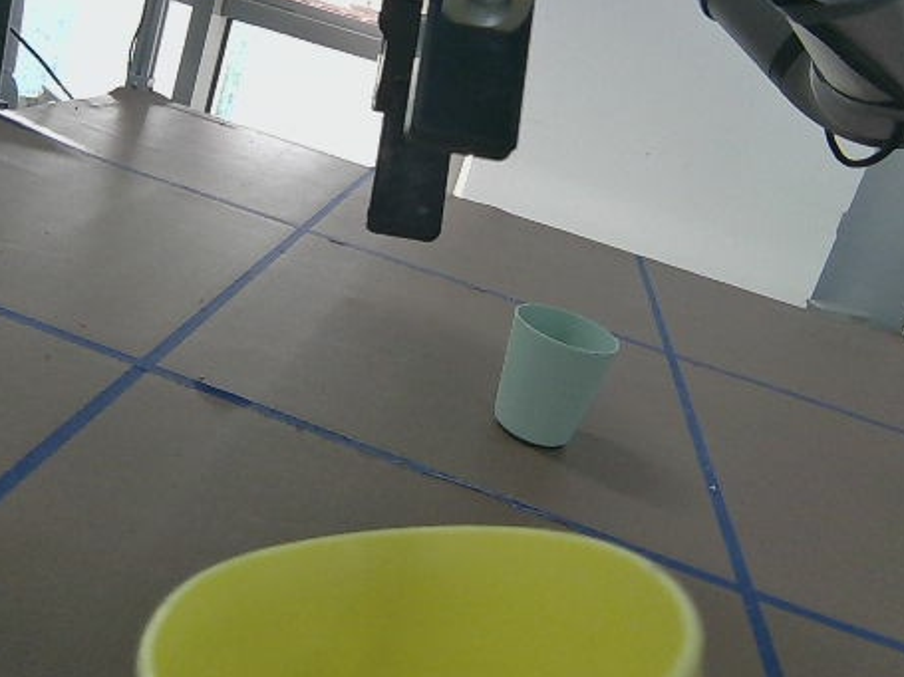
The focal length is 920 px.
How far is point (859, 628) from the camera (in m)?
0.554
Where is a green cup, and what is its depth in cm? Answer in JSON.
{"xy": [563, 352], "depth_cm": 63.2}
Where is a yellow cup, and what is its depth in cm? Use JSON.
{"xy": [420, 600], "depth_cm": 16.1}
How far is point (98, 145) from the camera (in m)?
1.077
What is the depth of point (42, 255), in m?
0.741
